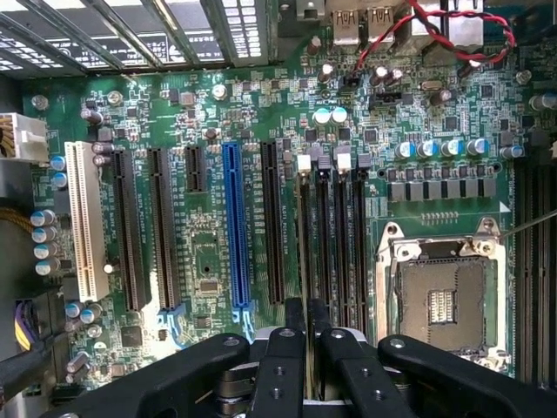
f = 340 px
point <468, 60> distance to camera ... 18.1 centimetres
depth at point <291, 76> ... 19.2 centimetres
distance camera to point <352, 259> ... 19.8 centimetres
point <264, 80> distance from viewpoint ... 19.2 centimetres
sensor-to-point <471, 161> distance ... 19.6 centimetres
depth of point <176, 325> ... 19.2 centimetres
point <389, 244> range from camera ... 19.7 centimetres
